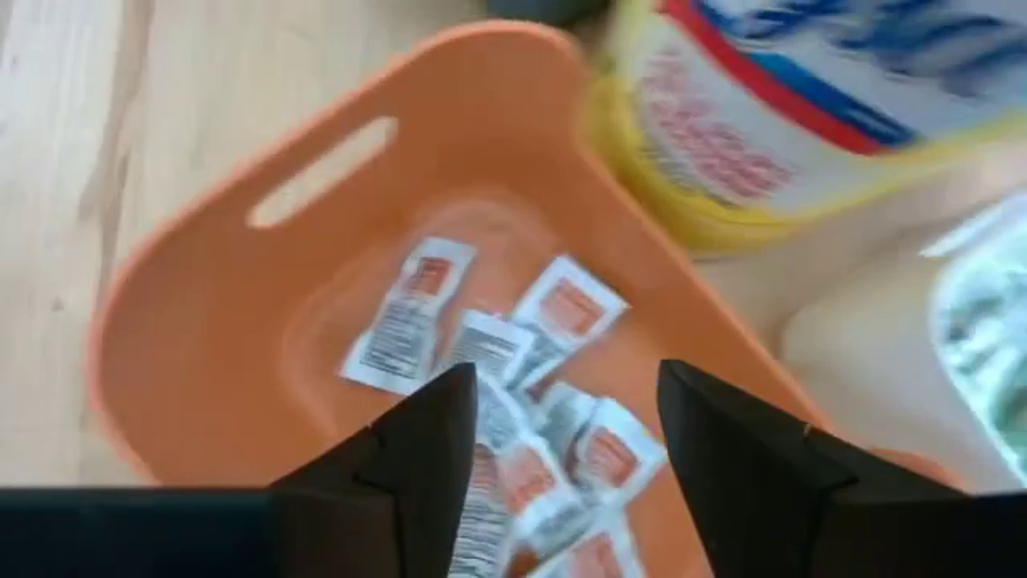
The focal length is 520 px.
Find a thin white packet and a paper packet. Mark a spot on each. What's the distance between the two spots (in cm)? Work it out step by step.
Thin white packet: pixel (387, 363), depth ≈ 18.4 cm
Paper packet: pixel (618, 451), depth ≈ 19.5 cm
Difference across the image ≈ 9.1 cm
Depth difference = 19.5 − 18.4 = 1.1 cm
Distance = √(difference across the image² + depth difference²) = √(9.1² + 1.1²) = 9.2 cm
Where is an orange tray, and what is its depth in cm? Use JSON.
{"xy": [241, 307], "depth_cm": 15.6}
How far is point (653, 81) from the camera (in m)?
0.148
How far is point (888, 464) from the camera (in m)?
0.063
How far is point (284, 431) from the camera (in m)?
0.177
